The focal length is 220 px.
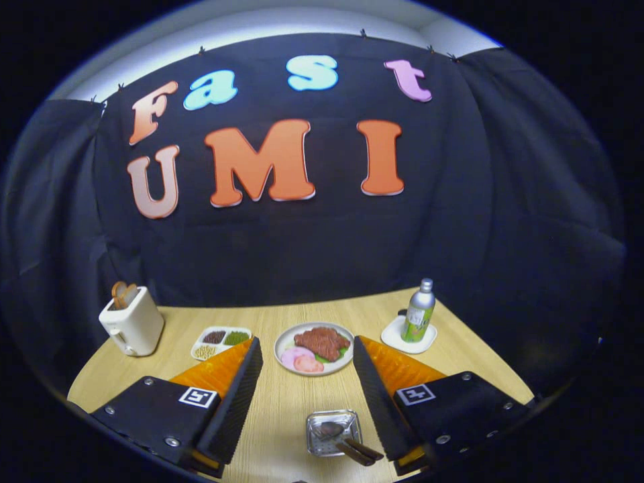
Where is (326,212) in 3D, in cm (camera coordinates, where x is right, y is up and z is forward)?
(1.5, 10.7, 71.4)

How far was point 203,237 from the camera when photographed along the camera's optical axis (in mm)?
734

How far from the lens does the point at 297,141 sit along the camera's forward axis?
2.087 ft

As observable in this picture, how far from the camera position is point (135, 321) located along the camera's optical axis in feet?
1.244

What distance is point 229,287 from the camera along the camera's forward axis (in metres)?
0.799

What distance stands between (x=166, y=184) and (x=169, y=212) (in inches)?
5.12

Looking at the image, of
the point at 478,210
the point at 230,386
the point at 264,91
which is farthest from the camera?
the point at 478,210

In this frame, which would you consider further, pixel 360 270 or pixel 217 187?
pixel 360 270

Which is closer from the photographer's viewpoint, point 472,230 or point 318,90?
point 318,90

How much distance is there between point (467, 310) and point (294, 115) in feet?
3.962

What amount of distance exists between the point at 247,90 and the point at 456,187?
85.8 cm

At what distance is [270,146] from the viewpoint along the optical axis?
2.096 ft

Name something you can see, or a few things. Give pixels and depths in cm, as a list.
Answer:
- counter (281, 402): 32.2 cm
- white coaster (392, 334): 50.9 cm

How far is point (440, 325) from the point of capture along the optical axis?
1.708 feet

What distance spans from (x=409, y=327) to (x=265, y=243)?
54.5 cm

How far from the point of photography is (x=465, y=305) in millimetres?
859

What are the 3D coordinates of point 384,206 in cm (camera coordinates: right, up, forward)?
(21.1, 13.3, 71.0)

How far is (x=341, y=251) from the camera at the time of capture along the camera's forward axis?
2.481 feet
